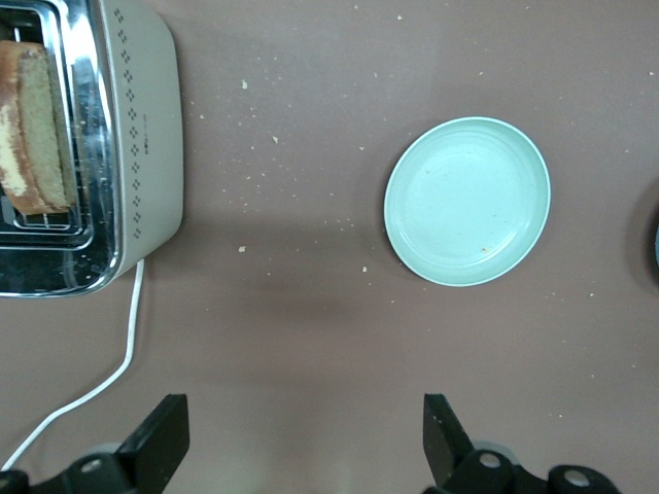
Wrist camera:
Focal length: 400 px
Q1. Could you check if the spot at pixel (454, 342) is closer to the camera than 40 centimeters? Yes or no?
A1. no

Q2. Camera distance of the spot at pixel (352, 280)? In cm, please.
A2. 50.1 centimeters

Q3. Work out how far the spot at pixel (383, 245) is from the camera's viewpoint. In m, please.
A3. 0.491 meters

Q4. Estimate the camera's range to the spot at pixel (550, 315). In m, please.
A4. 0.537 meters

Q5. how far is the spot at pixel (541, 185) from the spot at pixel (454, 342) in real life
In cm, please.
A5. 22.7 centimeters

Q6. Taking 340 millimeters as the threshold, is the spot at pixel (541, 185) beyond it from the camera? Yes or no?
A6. yes

